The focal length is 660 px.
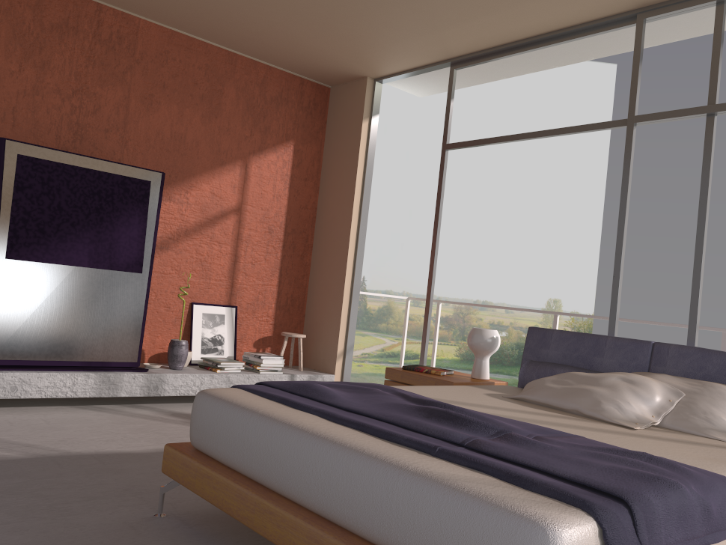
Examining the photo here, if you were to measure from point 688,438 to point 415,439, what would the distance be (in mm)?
1488

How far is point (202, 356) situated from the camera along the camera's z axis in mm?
5929

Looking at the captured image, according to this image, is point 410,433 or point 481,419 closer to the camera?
point 410,433

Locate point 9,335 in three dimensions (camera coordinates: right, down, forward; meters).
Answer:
(-2.42, 0.43, 4.56)

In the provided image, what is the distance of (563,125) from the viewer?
77.6 feet

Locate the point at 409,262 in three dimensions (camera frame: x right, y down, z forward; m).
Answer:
(1.62, -0.36, 23.35)

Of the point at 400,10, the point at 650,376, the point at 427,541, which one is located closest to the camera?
the point at 427,541

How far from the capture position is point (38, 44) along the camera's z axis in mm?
5035

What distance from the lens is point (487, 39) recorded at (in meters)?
5.22

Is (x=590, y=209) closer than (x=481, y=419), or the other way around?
(x=481, y=419)

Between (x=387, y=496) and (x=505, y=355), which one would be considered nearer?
(x=387, y=496)

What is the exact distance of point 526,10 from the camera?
15.3 feet

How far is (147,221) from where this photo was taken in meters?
5.21

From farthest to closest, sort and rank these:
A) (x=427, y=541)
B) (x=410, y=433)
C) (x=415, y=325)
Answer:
1. (x=415, y=325)
2. (x=410, y=433)
3. (x=427, y=541)

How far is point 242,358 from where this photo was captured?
607 centimetres

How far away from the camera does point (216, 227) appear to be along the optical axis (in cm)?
607

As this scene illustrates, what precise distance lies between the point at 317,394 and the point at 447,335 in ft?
68.2

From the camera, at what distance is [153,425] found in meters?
4.57

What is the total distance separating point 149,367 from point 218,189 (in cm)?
172

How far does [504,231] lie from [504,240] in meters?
0.32

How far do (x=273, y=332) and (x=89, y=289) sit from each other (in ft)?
6.64

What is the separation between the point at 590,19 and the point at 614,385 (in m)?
2.76

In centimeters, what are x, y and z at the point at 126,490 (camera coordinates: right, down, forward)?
(-112, 103, 315)
